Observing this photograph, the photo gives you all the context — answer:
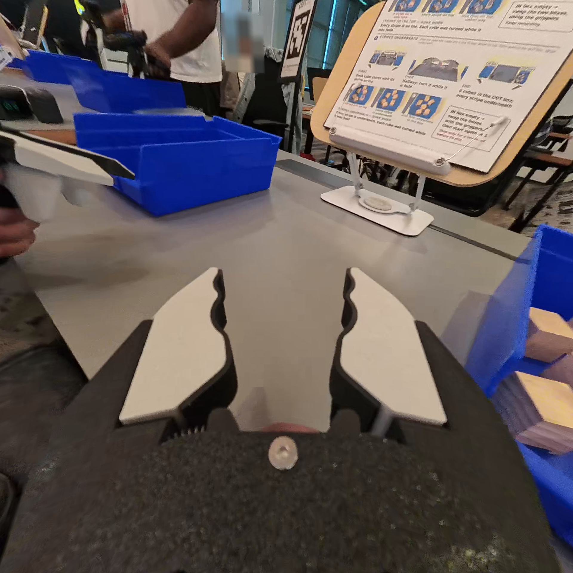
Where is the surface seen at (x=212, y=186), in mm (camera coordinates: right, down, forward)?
(-129, -175, 420)

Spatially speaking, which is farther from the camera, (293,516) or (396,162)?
(396,162)

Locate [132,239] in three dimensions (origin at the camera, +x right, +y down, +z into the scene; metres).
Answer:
(-0.207, -0.063, 0.323)

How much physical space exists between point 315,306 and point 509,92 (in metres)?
0.399

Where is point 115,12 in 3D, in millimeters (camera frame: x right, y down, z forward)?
(-667, -1064, 936)

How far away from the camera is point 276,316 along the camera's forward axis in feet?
0.838

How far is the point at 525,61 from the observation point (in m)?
0.321

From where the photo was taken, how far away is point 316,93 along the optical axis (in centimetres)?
258.1

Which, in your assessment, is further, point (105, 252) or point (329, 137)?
point (329, 137)

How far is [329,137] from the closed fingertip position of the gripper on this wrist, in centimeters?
42.1

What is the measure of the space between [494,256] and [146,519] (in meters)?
0.579

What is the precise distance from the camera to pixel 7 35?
2.335 ft

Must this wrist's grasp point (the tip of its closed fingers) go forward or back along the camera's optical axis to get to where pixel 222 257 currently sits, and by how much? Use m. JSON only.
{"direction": "forward", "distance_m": 0.179}

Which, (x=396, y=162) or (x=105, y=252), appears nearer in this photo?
(x=105, y=252)

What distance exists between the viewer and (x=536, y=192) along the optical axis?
1.776m

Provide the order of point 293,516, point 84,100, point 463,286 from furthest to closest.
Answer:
point 84,100 > point 463,286 > point 293,516

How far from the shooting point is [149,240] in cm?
32.9

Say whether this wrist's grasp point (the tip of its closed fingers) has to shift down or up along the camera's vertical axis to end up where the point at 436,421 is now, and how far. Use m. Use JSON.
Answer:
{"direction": "down", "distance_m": 0.043}

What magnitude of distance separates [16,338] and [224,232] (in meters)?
0.628

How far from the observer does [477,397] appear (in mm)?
64

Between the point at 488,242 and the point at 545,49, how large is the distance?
11.42 inches

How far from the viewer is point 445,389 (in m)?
0.066

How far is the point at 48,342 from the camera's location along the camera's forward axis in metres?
0.625

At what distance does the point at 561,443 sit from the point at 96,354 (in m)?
0.356

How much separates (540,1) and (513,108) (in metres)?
0.137

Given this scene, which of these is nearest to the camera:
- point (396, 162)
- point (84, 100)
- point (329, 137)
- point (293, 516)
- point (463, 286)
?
point (293, 516)

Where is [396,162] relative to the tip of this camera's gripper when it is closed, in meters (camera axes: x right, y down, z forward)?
(0.183, -0.196, 0.255)
